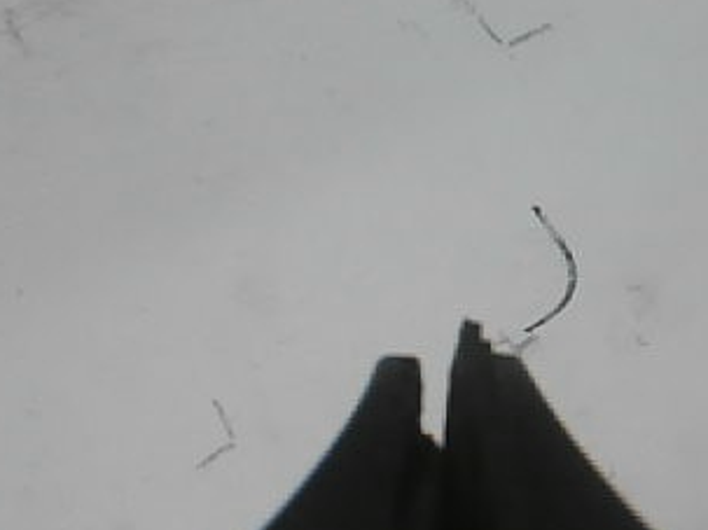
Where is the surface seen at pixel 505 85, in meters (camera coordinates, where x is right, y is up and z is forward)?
(0.050, 0.060, 0.374)

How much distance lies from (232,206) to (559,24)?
0.127 metres

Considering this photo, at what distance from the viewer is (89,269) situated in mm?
356

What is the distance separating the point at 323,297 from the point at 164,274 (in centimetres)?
4.9

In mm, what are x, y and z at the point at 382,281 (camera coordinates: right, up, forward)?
(9, -5, 348)

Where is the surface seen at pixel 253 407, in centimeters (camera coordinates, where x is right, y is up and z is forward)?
(-2.8, -4.0, 33.4)

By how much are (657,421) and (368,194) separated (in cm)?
11.2

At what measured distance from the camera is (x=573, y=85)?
14.67 inches

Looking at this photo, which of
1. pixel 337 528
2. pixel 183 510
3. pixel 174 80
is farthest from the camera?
pixel 174 80

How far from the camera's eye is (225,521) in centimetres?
32.1

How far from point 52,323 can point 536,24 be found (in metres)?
0.183

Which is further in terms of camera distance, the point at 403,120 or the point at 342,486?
the point at 403,120

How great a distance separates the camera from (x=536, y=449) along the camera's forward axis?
9.9 centimetres

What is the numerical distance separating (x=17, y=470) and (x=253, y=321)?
0.245ft

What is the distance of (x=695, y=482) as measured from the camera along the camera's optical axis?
0.316 meters

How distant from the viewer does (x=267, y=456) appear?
0.328 m

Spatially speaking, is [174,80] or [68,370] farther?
[174,80]

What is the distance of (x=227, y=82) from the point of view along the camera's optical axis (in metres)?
0.381

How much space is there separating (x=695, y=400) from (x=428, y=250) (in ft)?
0.295

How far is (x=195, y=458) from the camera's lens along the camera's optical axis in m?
0.329

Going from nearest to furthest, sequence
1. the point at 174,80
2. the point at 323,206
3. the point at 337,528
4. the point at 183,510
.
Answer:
the point at 337,528 < the point at 183,510 < the point at 323,206 < the point at 174,80

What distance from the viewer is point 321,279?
13.75 inches

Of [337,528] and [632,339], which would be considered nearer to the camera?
[337,528]
